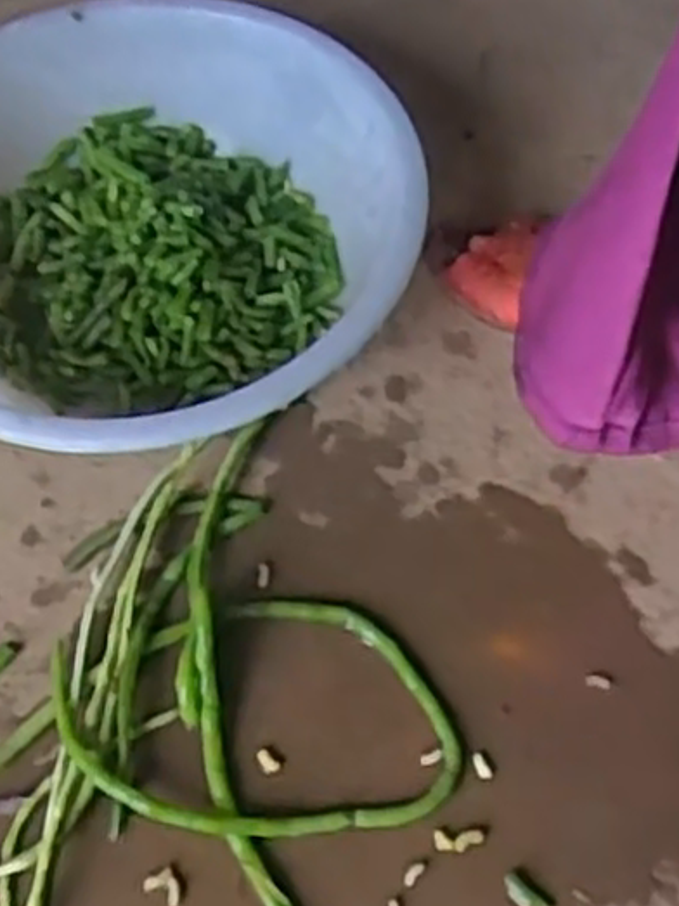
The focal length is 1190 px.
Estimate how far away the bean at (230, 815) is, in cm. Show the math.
Edges: (63, 744), (443, 704)
Physical span ≈ 20.1 cm
Span in pixels = √((443 - 63)² + (744 - 704)²) = 382 px
Distance = focal length × physical span / span in pixels = 1190 × 20.1 / 382 = 62.6 cm
